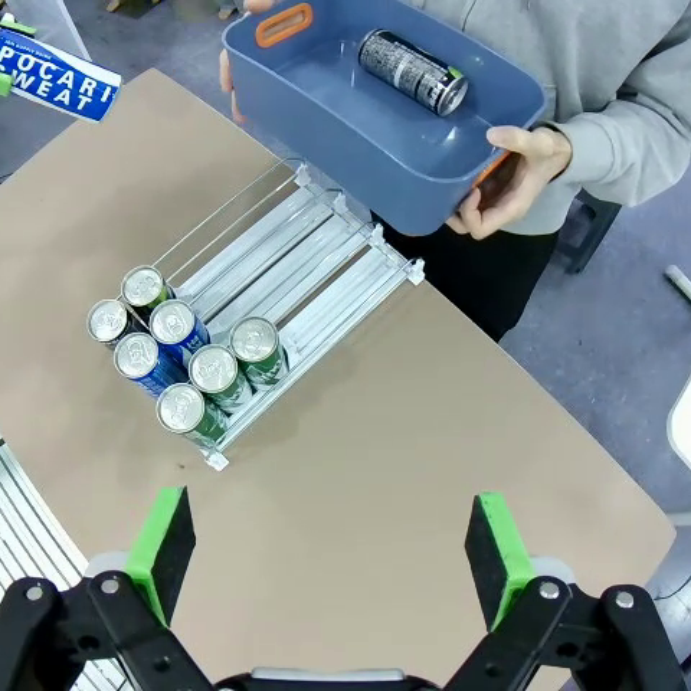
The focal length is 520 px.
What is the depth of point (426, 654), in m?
0.56
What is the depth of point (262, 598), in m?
0.59
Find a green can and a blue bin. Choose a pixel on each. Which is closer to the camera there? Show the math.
Green can: at (259, 353), depth ≈ 53.1 cm
Blue bin: at (304, 108), depth ≈ 43.6 cm
Comparison: 43.6 < 53.1
Answer: blue bin
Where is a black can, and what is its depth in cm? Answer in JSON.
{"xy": [387, 56], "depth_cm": 47.7}
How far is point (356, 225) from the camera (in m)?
0.72
